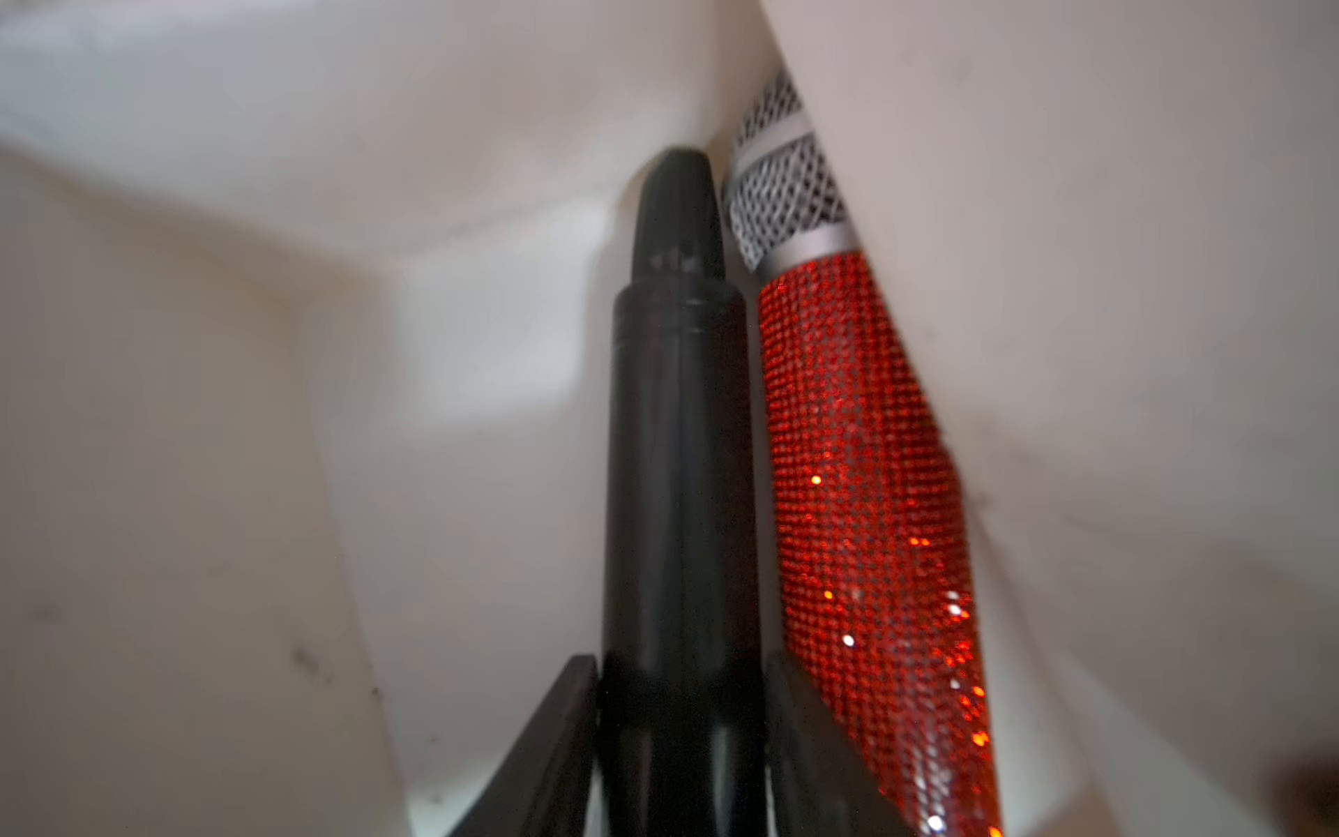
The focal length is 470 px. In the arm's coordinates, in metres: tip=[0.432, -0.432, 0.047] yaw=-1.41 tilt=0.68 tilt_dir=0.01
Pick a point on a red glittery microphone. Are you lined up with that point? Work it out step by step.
Red glittery microphone: at (863, 472)
Where the gripper would land, going straight down: (677, 679)
Offset right in the image ≈ 0.032 m
Offset up in the image ≈ 0.037 m
Image right, in the arm's axes = (cos(yaw), sin(yaw)) = (cos(-1.41), sin(-1.41)) = (0.160, -0.987)
Image up, in the arm's axes = (-sin(yaw), cos(yaw)) = (0.987, 0.160)
Move = offset right × image right + offset up × image up = 0.032 × (0.160, -0.987) + 0.037 × (0.987, 0.160) = (0.042, -0.026) m
Goal = tip + move = (0.432, -0.432) + (0.042, -0.026) = (0.474, -0.458) m
Distance to move = √(0.042² + (-0.026)²) = 0.049 m
Lined up (within 0.02 m)? 0.049 ≥ 0.02, so no
